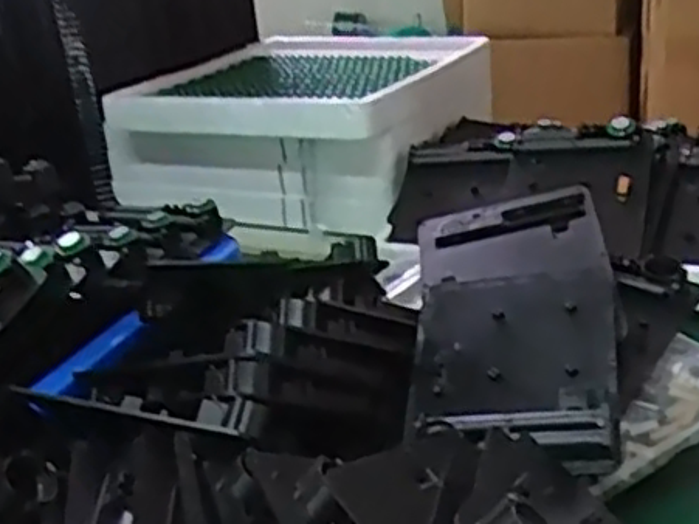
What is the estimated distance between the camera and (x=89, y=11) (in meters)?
0.919

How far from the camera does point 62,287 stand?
53.7cm

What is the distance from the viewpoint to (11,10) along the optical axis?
39.52 inches

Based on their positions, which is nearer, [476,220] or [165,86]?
[476,220]

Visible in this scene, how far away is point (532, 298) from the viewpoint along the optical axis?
54.7cm

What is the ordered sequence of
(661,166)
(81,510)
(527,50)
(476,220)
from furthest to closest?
(527,50), (661,166), (476,220), (81,510)

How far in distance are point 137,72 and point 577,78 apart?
1444mm

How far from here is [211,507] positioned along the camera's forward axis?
0.373m

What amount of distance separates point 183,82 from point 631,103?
1.425m

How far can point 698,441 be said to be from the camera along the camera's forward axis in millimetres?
494

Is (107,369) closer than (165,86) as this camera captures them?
Yes

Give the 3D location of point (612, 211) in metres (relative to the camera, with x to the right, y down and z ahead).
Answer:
(0.203, -0.039, 0.728)

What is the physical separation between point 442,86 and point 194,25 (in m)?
0.314

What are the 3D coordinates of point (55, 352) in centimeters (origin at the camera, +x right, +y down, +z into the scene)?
(-16.2, 5.0, 52.3)

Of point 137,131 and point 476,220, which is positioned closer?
point 476,220

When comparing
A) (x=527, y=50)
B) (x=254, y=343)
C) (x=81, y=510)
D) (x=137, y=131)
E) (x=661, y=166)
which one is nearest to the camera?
(x=81, y=510)

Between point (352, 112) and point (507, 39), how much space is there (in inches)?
60.63

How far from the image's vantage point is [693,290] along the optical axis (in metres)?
0.546

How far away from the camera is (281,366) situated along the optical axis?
0.458m

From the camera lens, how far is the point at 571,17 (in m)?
2.159

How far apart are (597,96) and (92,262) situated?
184.1 centimetres

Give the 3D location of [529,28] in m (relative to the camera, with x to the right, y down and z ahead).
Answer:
(0.418, -0.543, 2.205)

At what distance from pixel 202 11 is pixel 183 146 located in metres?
0.232
